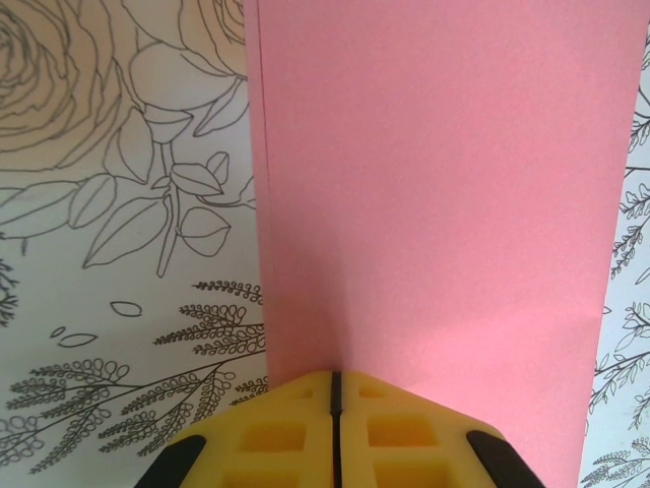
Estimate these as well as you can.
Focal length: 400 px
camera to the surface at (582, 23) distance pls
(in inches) 3.5 inches
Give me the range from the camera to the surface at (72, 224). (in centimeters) 6.8 centimeters
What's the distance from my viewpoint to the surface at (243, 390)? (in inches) 3.4 inches
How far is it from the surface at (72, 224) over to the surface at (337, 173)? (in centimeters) 4.9 centimeters
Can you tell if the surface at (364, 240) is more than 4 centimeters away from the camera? yes
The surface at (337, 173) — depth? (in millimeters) 80 millimeters
